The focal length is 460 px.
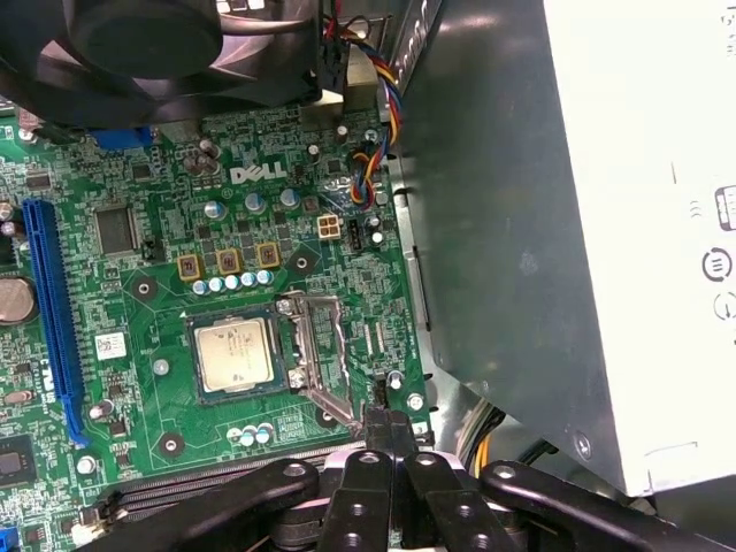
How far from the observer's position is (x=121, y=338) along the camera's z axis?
8.41 inches

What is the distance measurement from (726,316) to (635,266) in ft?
0.069

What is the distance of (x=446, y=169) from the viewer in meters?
0.164

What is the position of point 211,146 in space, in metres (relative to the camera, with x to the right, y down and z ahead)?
(-0.071, -0.064, 0.209)

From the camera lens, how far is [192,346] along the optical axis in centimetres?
21.4

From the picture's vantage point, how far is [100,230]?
0.213 meters

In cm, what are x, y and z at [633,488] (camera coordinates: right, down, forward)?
(5.2, 3.9, 8.7)

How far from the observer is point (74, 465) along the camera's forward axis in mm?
211

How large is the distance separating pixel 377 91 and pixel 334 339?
0.126 meters

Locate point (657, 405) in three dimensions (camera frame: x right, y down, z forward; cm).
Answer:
(5.6, 2.3, 8.7)

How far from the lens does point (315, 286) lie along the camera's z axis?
22.2 cm

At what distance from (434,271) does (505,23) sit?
0.384 feet

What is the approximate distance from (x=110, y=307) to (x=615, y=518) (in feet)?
0.701

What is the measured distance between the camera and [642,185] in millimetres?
87

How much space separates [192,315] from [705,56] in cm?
20.4

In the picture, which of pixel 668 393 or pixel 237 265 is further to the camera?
pixel 237 265

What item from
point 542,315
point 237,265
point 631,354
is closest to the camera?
point 631,354

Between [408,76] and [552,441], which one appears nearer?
[552,441]

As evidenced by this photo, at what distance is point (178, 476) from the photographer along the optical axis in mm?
212

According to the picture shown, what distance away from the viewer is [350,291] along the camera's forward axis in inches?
8.83

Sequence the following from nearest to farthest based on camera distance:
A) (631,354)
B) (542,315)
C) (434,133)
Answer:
(631,354)
(542,315)
(434,133)

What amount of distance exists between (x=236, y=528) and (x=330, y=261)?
0.146 m

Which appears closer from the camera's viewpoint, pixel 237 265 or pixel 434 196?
pixel 434 196
